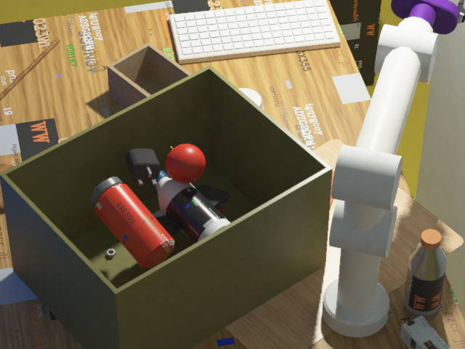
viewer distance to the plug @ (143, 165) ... 2.4 meters.
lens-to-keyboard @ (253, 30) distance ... 2.9 meters.
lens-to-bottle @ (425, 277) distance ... 2.3 meters.
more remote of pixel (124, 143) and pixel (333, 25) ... Pixel (333, 25).
